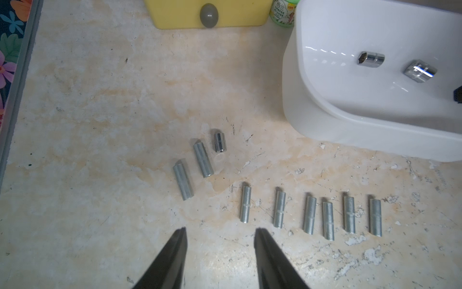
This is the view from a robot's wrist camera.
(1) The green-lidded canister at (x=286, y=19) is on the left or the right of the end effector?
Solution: Right.
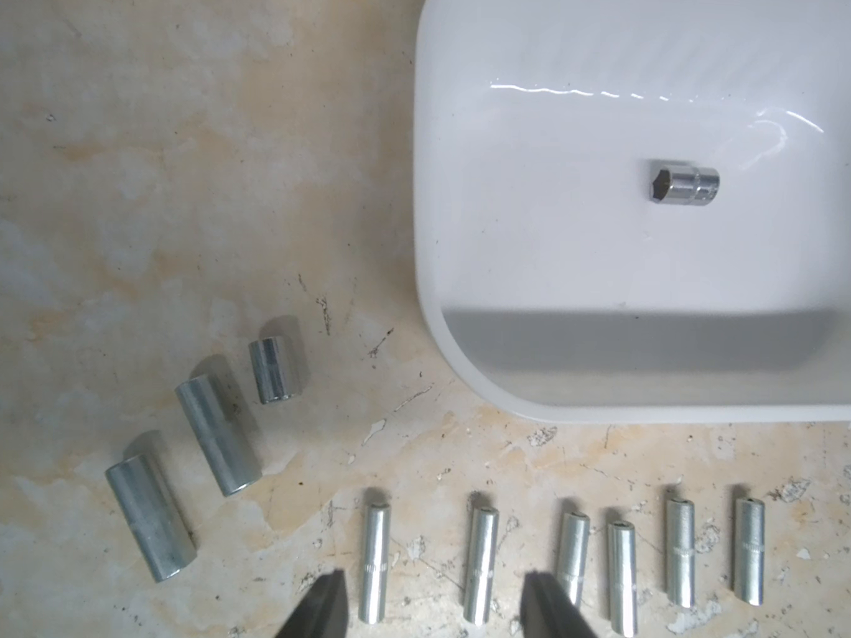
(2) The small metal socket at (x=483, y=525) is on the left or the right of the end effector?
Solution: Right.
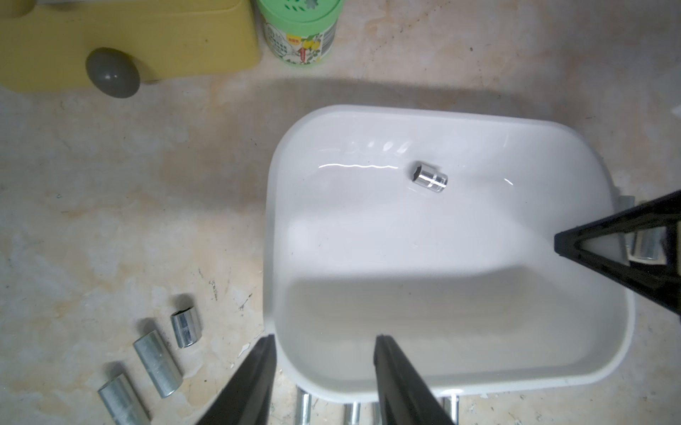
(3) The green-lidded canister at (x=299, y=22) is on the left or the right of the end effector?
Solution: Left.
